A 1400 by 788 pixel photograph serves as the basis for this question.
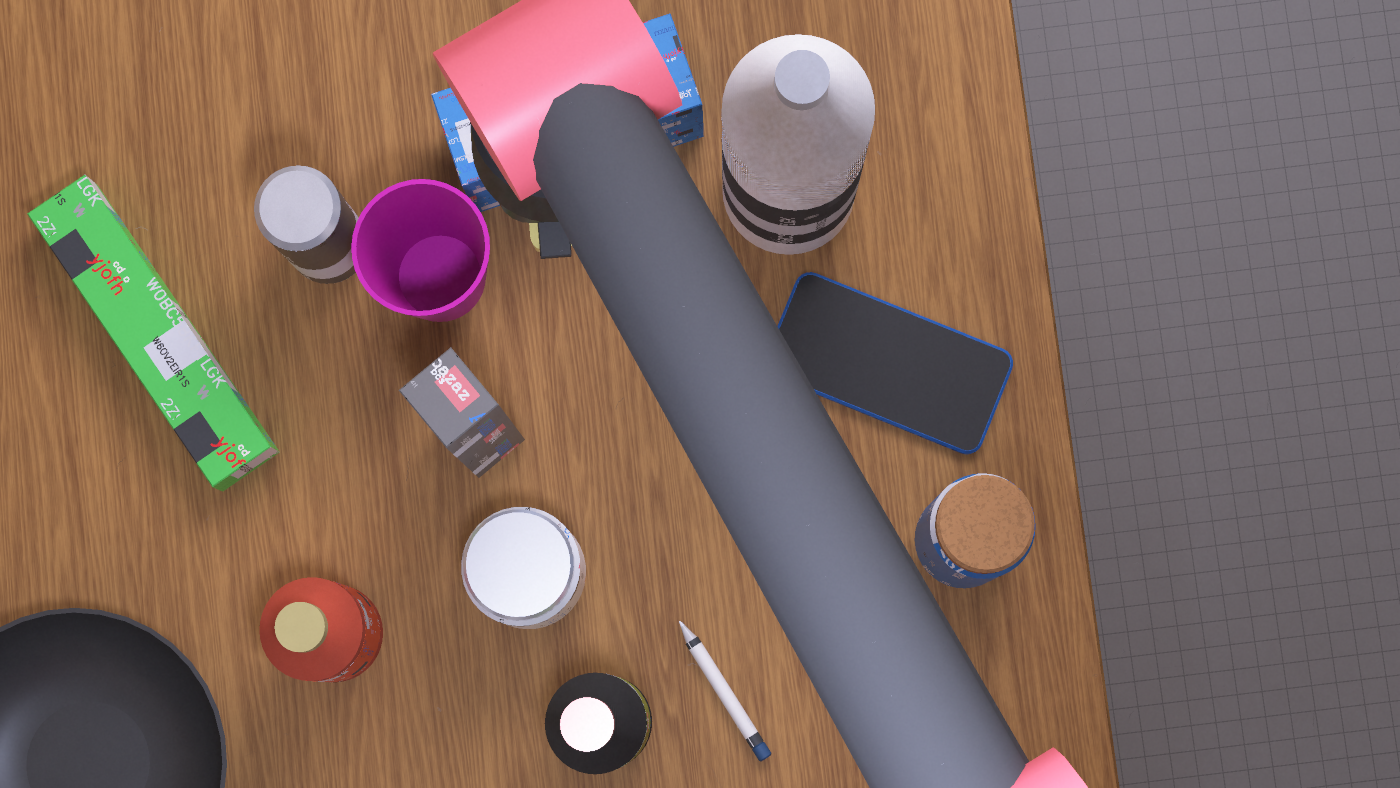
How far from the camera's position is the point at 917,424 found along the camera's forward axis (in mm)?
1705

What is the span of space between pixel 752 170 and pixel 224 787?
0.517 metres

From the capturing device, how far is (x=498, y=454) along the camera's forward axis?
168.3 centimetres

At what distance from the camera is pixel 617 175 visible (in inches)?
39.93

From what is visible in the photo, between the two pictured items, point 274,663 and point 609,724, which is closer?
point 609,724

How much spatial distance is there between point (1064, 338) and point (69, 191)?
1.021 meters

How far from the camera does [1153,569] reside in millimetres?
2370

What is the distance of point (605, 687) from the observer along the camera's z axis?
1.536 meters

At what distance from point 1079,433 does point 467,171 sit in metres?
0.910

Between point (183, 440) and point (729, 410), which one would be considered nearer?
point (729, 410)

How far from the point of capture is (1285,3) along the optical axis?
2.431m

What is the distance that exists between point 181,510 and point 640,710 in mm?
361

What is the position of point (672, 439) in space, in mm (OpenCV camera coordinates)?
(-18, 30, 1713)

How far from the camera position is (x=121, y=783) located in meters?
1.686

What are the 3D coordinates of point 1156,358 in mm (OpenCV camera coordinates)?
(417, -32, 2393)

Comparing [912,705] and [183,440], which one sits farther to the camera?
[183,440]

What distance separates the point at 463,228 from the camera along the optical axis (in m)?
1.689
